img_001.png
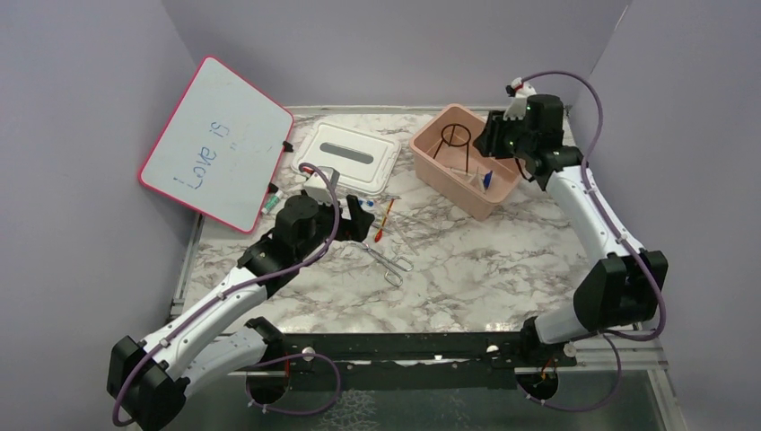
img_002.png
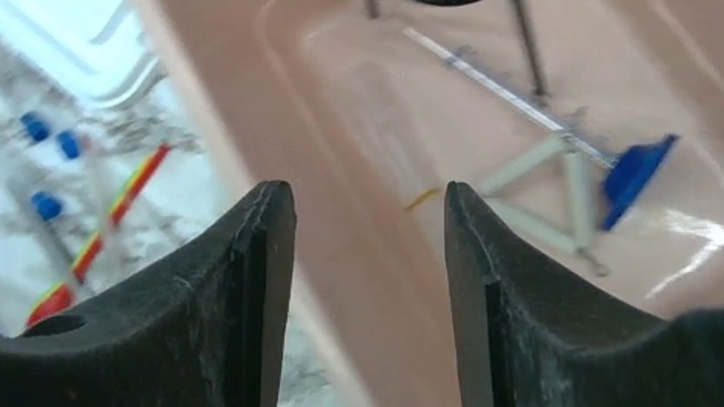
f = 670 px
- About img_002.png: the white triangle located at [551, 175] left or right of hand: Right.
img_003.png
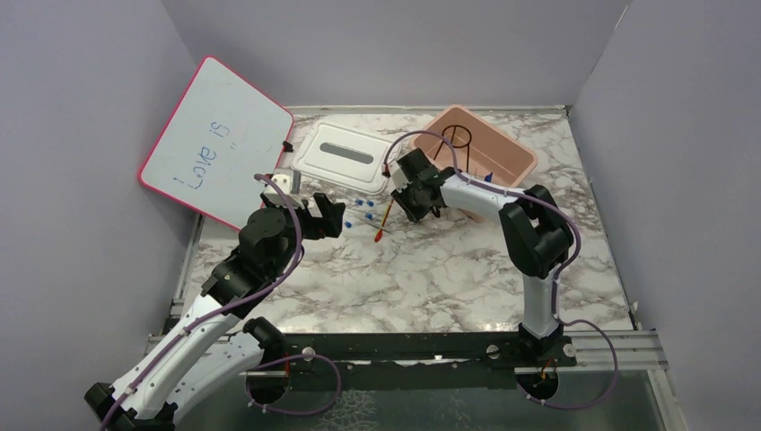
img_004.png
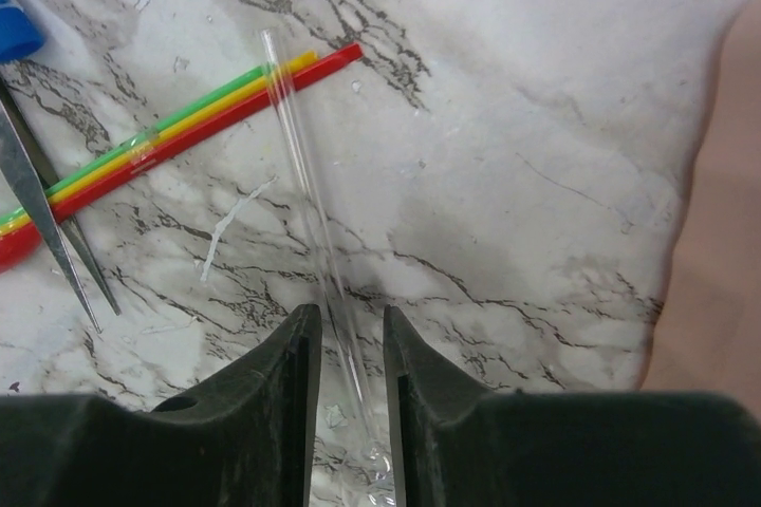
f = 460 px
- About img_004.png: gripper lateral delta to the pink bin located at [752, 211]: 0.103 m to the right.
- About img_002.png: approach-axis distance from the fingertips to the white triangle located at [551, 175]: 0.118 m.
